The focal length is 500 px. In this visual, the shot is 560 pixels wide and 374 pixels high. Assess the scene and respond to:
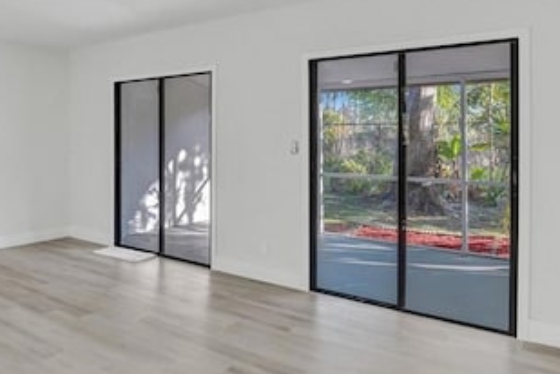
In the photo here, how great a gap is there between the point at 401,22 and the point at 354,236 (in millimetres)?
2393

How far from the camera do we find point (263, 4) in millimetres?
4511

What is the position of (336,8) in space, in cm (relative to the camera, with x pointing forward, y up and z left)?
(436, 155, -45)

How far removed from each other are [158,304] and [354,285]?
176cm

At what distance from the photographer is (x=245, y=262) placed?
16.6ft

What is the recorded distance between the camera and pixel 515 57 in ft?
12.3

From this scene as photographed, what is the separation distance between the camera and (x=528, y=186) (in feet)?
12.2

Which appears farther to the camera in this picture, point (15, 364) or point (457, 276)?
point (457, 276)

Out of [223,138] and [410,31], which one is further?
[223,138]

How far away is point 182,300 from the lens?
4.28 metres

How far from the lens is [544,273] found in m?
3.74

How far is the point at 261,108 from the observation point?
190 inches

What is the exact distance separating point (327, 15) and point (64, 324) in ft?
10.8

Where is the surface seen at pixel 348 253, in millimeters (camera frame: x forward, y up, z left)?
(5797, -694, -689)

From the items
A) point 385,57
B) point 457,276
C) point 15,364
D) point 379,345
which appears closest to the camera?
point 15,364

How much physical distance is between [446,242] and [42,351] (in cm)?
460

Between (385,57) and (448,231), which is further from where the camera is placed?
(448,231)

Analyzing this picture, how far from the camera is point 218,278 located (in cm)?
497

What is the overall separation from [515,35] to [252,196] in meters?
2.53

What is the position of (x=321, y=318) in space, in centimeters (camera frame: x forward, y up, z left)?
(404, -98, -27)

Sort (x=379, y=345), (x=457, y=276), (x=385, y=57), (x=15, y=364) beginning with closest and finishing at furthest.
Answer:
(x=15, y=364) < (x=379, y=345) < (x=385, y=57) < (x=457, y=276)

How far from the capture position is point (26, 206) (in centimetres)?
603

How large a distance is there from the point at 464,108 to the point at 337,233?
1.62 meters
